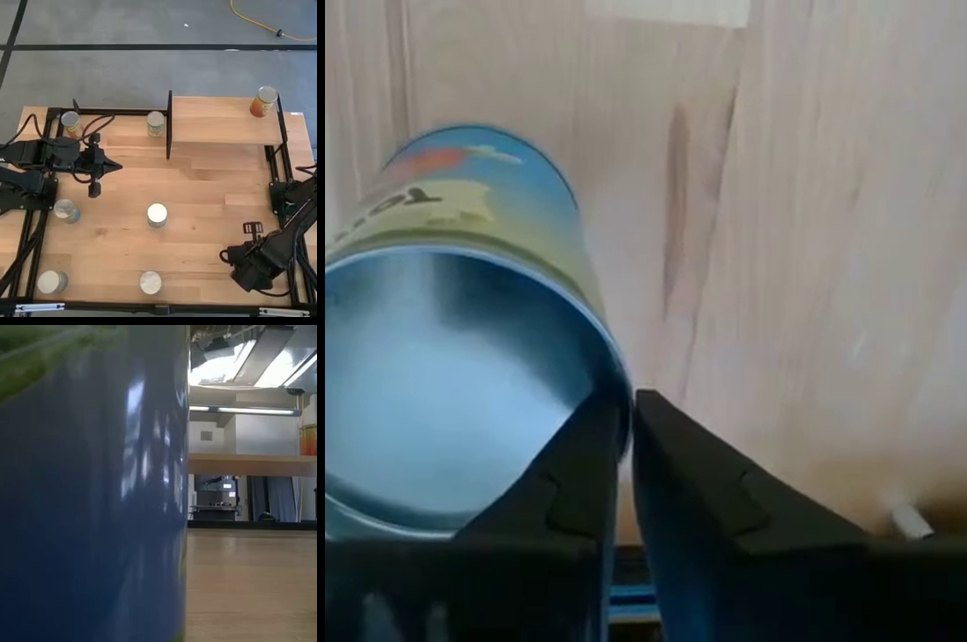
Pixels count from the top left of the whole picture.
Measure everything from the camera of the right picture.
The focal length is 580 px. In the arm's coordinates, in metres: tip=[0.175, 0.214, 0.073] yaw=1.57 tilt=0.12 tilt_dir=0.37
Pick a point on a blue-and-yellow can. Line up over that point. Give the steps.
Blue-and-yellow can: at (434, 402)
Where the gripper would land: (598, 249)
Error right in the picture: about -0.039 m
Error up in the picture: about -0.001 m
Picture right, in the arm's axes = (cos(yaw), sin(yaw)) = (cos(1.57), sin(1.57)) = (0.001, 1.000)
Picture up, in the arm's axes = (-sin(yaw), cos(yaw)) = (-1.000, 0.001)
Move = error right * picture right + error up * picture up = -0.039 * (0.001, 1.000) + (-0.001) * (-1.000, 0.001) = (0.001, -0.039) m
Target = tip + move = (0.175, 0.214) + (0.001, -0.039) = (0.176, 0.175) m
Length of the move = sqrt(0.001^2 + (-0.039)^2) = 0.039 m
Lined up to begin with (within 0.02 m)? 0.039 >= 0.02, so no
